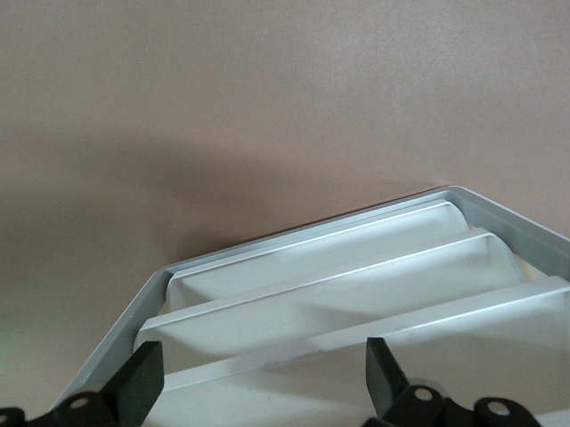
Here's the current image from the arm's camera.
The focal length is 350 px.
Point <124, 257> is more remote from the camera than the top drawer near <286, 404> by 15.2 cm.
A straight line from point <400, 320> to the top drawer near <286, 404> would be 7.3 cm long.
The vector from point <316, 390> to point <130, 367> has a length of 9.4 cm.
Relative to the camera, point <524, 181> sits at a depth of 29.9 cm.
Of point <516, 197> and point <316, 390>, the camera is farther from point <516, 197>.
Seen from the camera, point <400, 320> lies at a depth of 17.2 cm.
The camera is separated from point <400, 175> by 29.9 cm.
